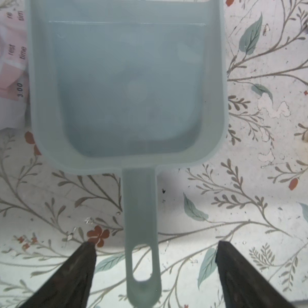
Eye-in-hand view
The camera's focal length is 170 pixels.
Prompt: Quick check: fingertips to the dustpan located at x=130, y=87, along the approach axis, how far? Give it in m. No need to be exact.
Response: Still 0.07 m.

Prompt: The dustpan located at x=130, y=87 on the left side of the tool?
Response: yes

